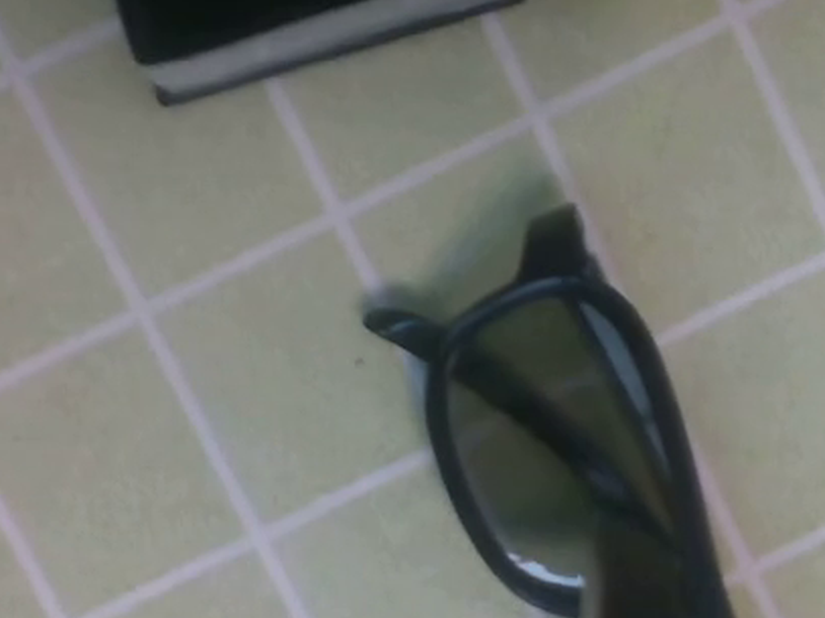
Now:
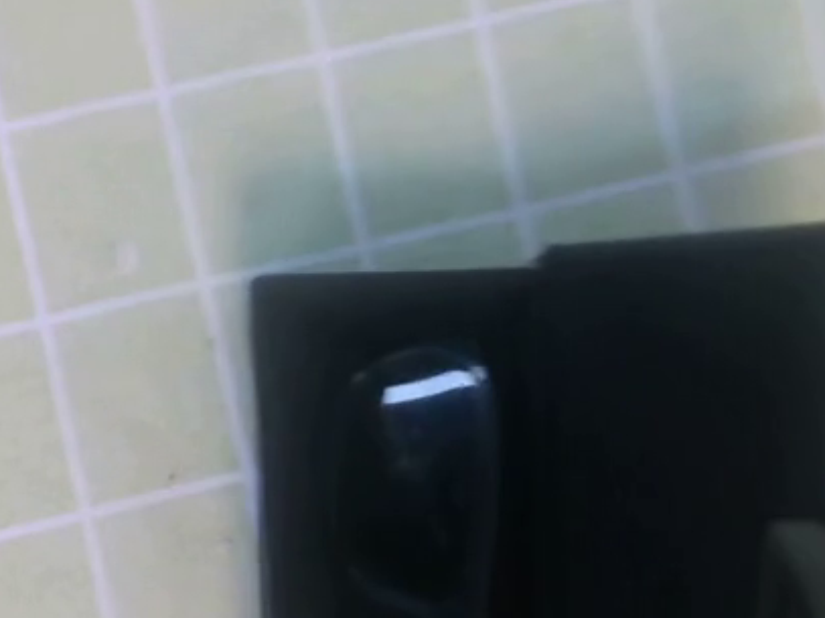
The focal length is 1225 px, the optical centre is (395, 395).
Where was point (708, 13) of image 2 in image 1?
out of view
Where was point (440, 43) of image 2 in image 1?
out of view
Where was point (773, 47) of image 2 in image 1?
out of view
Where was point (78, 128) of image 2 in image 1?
out of view
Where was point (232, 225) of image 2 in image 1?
out of view
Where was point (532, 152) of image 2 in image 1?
out of view
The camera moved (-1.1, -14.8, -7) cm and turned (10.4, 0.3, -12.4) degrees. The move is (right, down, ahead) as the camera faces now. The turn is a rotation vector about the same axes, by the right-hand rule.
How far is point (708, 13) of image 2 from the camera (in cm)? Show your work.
Match in image 1: out of view, so can't triangulate
Estimated depth ~ 32.7 cm
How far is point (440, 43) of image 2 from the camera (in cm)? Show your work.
Match in image 1: out of view, so can't triangulate
Estimated depth ~ 31.7 cm
